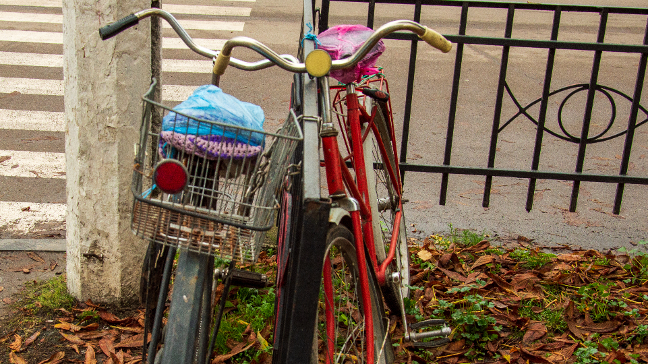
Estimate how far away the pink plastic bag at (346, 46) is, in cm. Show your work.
Opposite edges: (318, 48), (385, 48)
Actual size ≈ 26.7 cm
Size in pixels = 385 − 318 = 67 px
Focal length ≈ 730 px
Distance = focal length × actual size / size in pixels = 730 × 26.7 / 67 = 290.9 cm
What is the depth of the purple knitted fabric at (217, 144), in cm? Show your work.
Opposite edges: (161, 140), (261, 149)
Actual size ≈ 29.2 cm
Size in pixels = √((261 − 161)² + (149 − 140)²) = 100 px
Distance = focal length × actual size / size in pixels = 730 × 29.2 / 100 = 213.2 cm
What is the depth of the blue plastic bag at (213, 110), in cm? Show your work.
Opposite edges: (162, 120), (264, 137)
Actual size ≈ 30.1 cm
Size in pixels = √((264 − 162)² + (137 − 120)²) = 103 px
Distance = focal length × actual size / size in pixels = 730 × 30.1 / 103 = 213.3 cm
